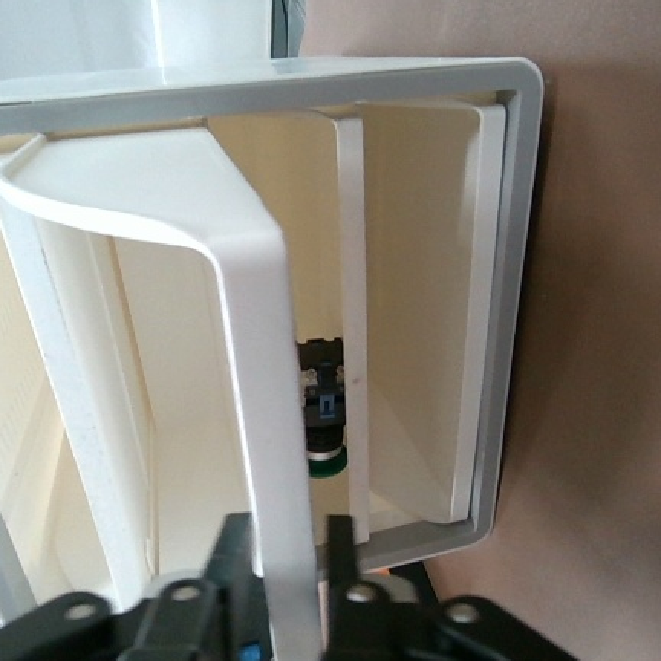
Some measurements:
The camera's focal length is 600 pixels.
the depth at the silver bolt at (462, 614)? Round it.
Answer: 4 inches
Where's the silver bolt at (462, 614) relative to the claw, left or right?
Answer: right
